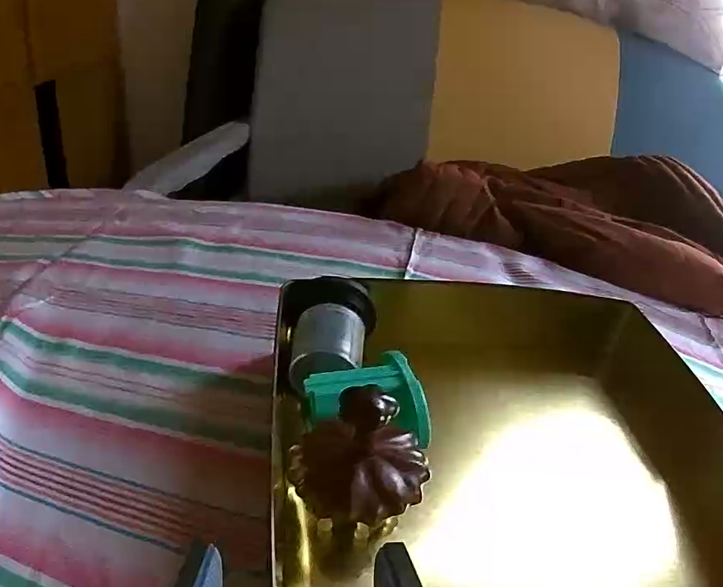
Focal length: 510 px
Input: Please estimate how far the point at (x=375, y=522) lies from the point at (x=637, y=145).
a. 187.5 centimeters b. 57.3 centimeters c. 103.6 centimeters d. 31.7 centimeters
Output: c.
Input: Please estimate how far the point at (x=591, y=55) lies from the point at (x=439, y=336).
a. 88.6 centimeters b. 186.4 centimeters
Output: a.
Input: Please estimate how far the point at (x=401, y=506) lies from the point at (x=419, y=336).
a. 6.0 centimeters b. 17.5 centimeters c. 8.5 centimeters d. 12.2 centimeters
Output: b.
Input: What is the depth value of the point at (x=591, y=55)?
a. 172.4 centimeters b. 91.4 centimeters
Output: b.
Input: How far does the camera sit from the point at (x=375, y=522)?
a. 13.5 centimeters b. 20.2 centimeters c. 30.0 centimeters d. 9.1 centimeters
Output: b.
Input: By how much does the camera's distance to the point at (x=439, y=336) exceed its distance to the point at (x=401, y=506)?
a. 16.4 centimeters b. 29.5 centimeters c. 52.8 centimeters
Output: a.
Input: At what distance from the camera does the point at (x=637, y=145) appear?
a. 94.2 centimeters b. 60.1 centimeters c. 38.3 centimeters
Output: a.
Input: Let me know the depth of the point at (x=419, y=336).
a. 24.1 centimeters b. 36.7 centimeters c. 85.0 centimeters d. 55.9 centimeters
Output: b.
